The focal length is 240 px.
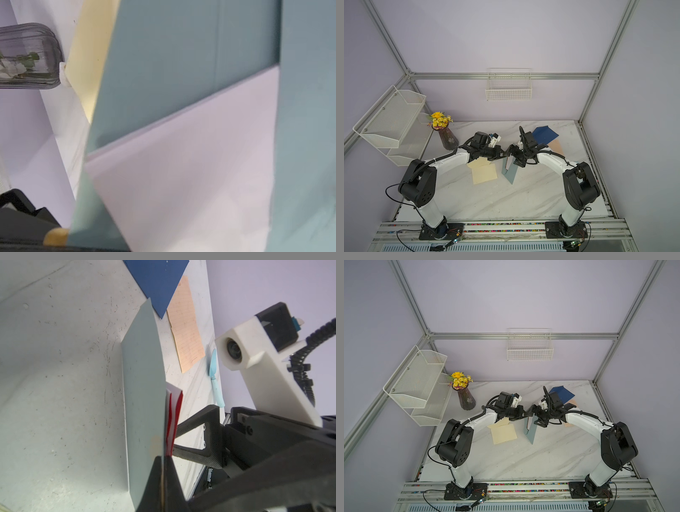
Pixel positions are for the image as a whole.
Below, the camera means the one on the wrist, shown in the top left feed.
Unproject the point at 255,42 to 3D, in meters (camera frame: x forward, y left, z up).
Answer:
(0.073, -0.026, 0.023)

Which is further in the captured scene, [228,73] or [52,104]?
[52,104]

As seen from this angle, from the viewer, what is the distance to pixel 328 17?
7.9 centimetres

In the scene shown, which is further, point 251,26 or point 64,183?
point 64,183

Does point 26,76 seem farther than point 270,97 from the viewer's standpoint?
Yes

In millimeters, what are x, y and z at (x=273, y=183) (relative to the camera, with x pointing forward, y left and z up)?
(89, -41, -21)

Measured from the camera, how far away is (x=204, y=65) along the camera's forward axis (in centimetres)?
7.2

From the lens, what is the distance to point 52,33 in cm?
43.3

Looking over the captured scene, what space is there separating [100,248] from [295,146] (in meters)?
0.083

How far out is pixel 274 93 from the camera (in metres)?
0.078

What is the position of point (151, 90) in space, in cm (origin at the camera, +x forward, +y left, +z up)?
(7.0, 0.5, 0.9)

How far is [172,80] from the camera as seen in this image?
7.1 centimetres

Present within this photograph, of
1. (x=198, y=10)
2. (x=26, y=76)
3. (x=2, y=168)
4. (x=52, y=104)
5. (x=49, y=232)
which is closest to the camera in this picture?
(x=198, y=10)

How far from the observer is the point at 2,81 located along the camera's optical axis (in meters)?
0.393

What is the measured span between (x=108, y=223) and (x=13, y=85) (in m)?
0.404

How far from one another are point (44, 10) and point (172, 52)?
1.510 feet

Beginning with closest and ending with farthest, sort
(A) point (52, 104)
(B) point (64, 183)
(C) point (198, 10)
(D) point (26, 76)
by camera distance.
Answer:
(C) point (198, 10) < (D) point (26, 76) < (A) point (52, 104) < (B) point (64, 183)

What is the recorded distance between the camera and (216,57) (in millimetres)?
72

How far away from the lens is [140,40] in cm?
6.6

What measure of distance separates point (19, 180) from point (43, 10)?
0.377 metres

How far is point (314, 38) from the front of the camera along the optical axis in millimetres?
78

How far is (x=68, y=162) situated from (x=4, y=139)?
155 millimetres

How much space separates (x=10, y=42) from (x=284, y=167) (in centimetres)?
44.8
